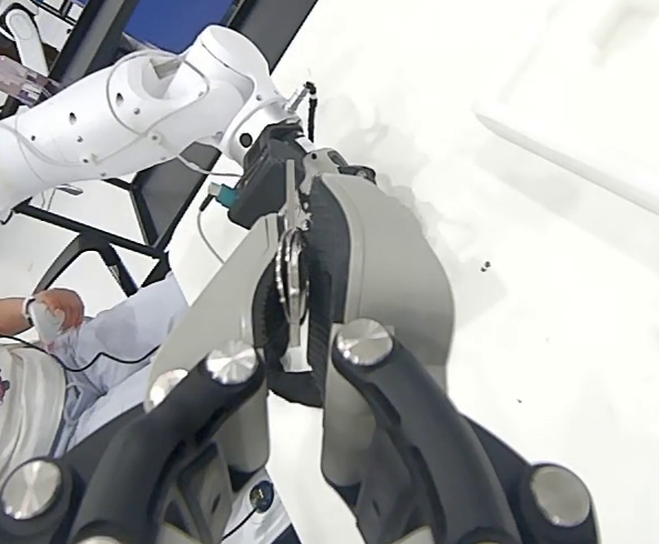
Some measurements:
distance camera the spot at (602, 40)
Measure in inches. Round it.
15 in
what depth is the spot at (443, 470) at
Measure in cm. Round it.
7 cm
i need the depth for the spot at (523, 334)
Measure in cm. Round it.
41 cm
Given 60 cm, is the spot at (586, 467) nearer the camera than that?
yes
